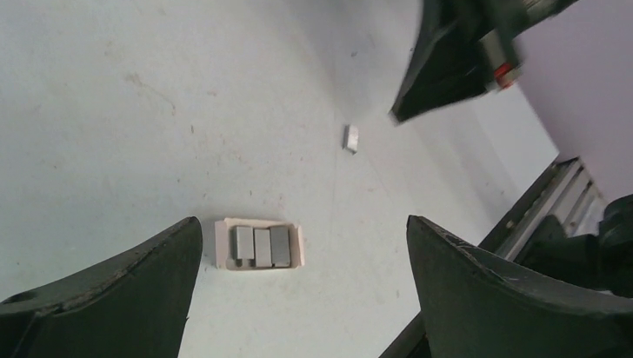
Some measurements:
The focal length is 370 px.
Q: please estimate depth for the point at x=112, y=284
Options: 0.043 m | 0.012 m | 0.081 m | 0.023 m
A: 0.081 m
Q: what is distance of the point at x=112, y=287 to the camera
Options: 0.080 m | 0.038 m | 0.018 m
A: 0.080 m
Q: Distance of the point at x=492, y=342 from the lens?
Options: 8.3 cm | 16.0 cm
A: 8.3 cm
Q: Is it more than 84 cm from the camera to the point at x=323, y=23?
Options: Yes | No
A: No
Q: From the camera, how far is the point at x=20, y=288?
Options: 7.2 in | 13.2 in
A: 7.2 in
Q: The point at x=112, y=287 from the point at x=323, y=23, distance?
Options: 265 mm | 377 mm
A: 377 mm
